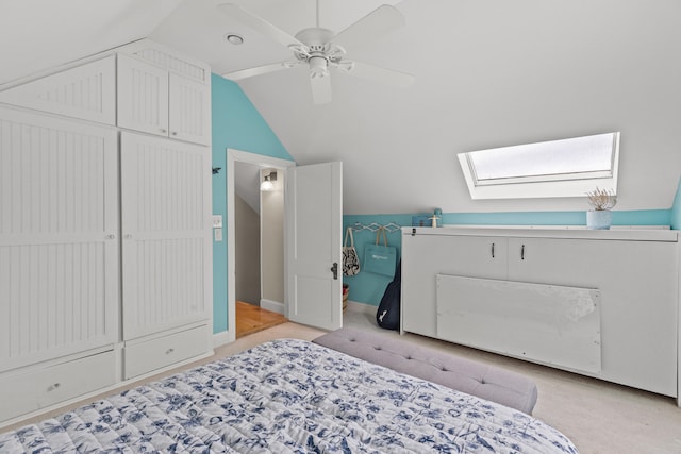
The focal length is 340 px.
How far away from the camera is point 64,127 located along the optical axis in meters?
2.19

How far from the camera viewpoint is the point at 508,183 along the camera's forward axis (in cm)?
341

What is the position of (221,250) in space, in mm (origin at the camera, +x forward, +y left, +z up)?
(3334, 1167, -230)

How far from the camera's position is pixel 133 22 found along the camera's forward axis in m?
2.12

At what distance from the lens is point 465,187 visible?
11.3 ft

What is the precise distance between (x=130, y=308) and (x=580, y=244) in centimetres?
348

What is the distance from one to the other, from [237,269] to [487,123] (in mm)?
3944

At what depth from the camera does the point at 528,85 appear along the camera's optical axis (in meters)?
2.42

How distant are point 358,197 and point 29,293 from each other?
3.19m

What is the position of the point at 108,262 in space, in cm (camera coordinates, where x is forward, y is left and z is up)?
(241, 165, -25)

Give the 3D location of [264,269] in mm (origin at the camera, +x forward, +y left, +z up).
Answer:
(4723, 1060, -593)

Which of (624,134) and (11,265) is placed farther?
(624,134)

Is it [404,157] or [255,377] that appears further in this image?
[404,157]

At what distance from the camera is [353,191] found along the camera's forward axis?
4277mm

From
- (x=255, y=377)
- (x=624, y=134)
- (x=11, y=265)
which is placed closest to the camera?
(x=255, y=377)

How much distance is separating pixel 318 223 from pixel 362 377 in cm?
236

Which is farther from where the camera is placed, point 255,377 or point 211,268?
point 211,268

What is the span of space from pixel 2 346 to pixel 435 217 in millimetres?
3523

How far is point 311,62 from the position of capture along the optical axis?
1770mm

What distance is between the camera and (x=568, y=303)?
266cm

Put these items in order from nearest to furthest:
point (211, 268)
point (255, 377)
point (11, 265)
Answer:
point (255, 377), point (11, 265), point (211, 268)

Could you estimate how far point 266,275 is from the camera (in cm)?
469

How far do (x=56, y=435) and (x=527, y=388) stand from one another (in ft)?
6.36
